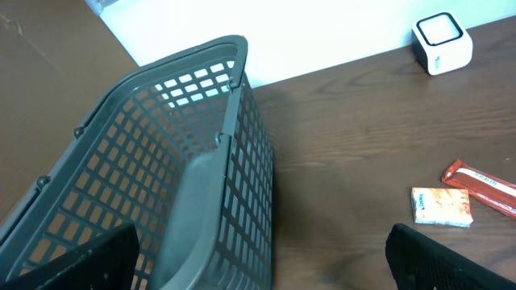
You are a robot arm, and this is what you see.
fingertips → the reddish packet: 0.447 m
